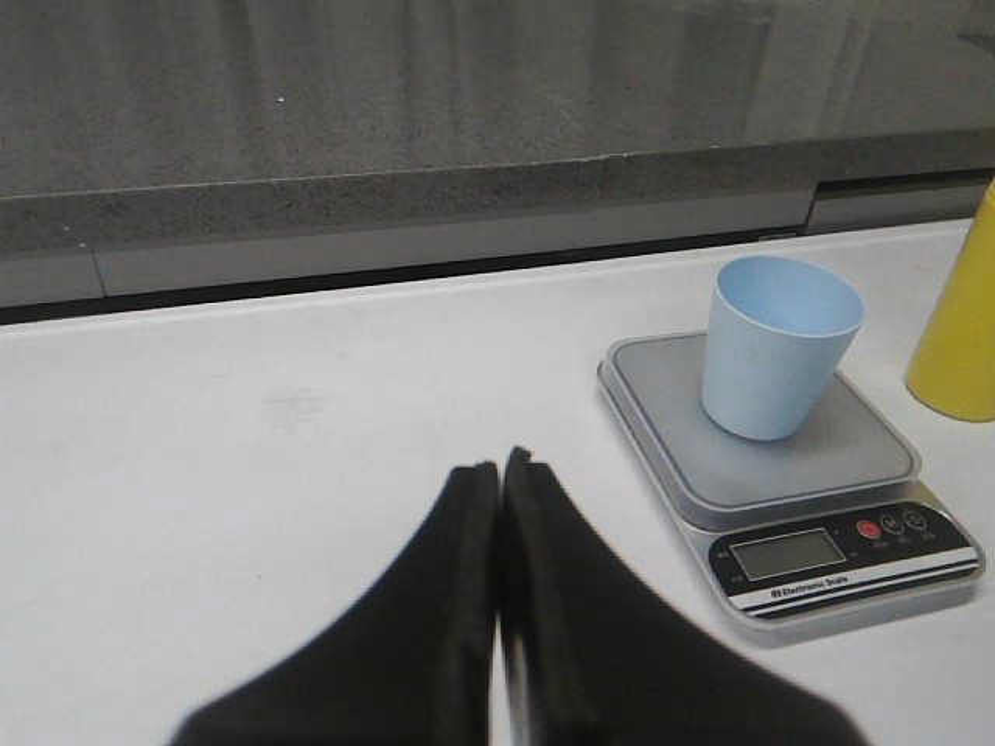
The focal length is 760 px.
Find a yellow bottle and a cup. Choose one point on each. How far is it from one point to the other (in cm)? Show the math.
Yellow bottle: pixel (952, 369), depth ≈ 48.6 cm
Cup: pixel (765, 395), depth ≈ 39.6 cm
Gap in the image plane ≈ 14.8 cm
Depth gap = 48.6 - 39.6 = 9.0 cm
Total distance = √(gap in the image plane² + depth gap²) = √(14.8² + 9.0²) = 17.3 cm
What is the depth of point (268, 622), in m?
0.361
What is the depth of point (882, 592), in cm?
37.1
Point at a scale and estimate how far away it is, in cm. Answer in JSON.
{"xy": [813, 524], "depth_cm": 40.0}
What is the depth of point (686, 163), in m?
0.597
